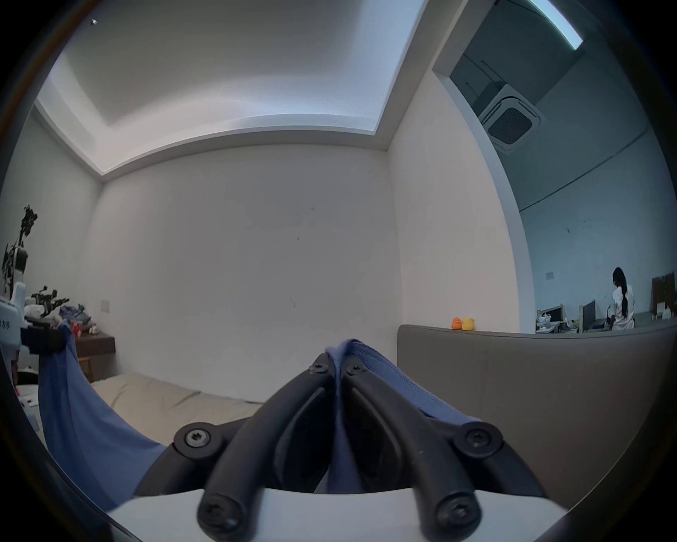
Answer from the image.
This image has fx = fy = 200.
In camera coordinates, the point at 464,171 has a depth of 63.4 cm.
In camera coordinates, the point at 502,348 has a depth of 39.6 cm.
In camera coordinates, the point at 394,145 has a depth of 131.4 cm.
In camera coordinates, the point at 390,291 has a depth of 123.0 cm.
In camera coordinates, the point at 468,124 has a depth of 55.2 cm.
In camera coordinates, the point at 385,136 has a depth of 127.2 cm.
